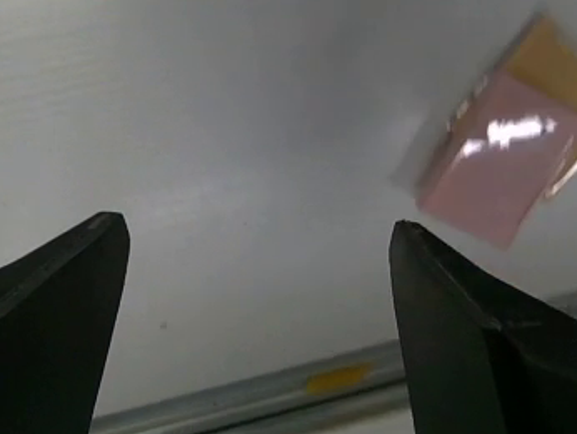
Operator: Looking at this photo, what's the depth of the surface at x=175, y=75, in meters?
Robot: I'd estimate 0.280 m.
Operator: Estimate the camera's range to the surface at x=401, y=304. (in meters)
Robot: It's 0.138 m away.
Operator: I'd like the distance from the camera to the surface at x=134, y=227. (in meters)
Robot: About 0.309 m.
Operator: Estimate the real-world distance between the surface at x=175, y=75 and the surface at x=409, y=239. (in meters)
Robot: 0.180 m
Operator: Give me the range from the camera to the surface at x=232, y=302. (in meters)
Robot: Roughly 0.336 m.
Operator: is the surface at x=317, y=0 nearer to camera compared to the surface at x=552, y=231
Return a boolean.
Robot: true
